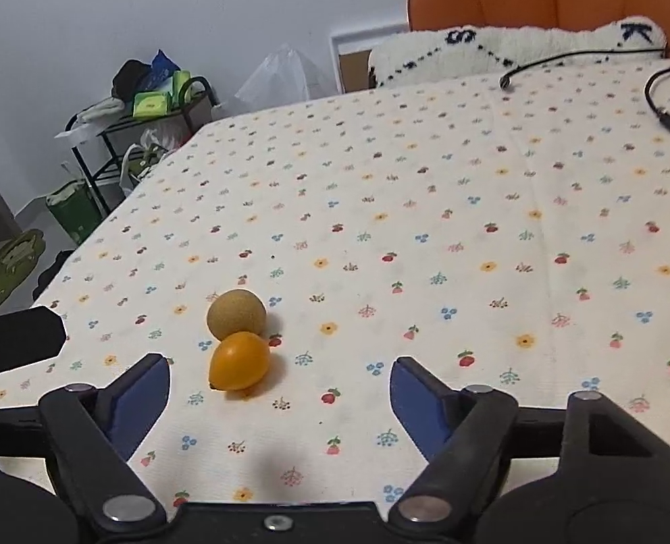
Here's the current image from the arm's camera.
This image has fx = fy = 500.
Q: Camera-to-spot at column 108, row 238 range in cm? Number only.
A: 36.7
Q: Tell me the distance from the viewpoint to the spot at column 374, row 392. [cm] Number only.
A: 20.0
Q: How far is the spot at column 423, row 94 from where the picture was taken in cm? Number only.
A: 42.9
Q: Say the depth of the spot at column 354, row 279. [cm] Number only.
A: 25.8
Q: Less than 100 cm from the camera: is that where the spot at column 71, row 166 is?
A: No
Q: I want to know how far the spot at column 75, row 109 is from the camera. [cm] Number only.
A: 201.4
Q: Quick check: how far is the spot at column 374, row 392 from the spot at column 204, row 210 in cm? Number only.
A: 21.6
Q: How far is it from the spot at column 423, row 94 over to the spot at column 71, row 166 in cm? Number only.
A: 193.5
